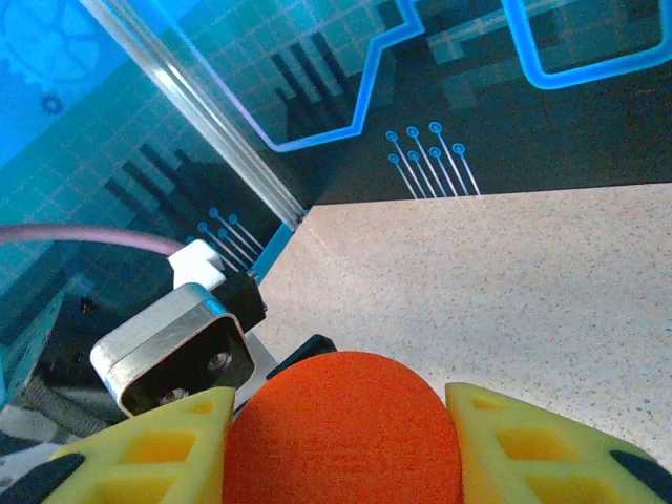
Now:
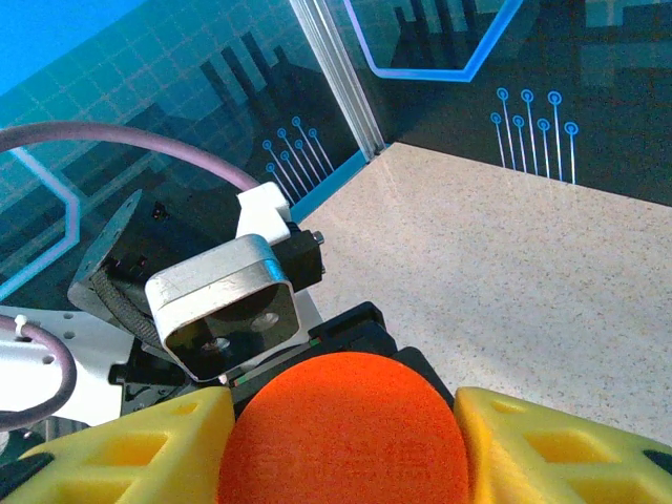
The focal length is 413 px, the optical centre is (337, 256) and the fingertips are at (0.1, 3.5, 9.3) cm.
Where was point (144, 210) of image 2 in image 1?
[70, 307]
